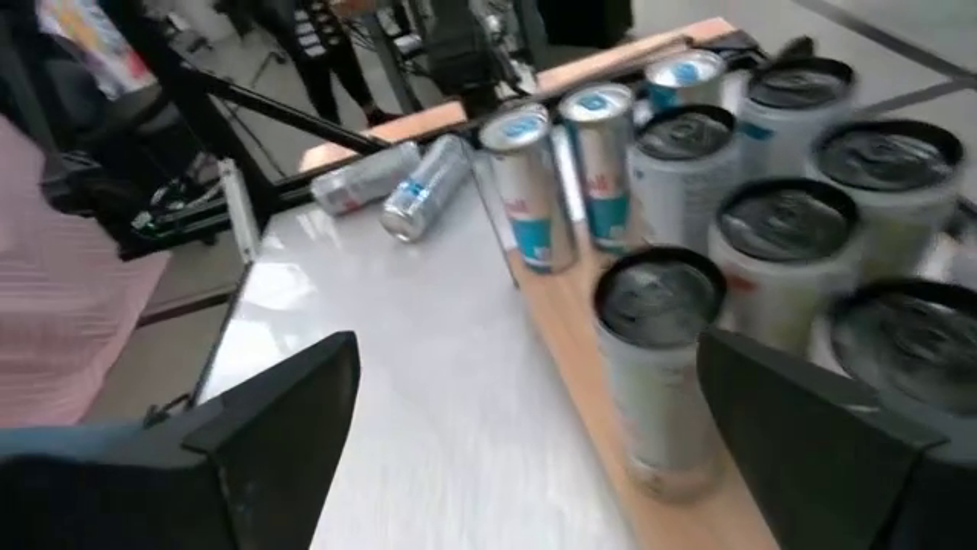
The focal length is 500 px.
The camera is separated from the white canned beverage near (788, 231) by 20.6 centimeters.
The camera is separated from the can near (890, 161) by 21.5 centimeters.
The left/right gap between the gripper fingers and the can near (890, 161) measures 16.7 centimeters right.
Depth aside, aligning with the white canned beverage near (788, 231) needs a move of 11.6 centimeters right and 0.1 centimeters up.
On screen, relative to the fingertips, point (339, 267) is higher.
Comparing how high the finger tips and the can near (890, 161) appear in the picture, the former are lower.
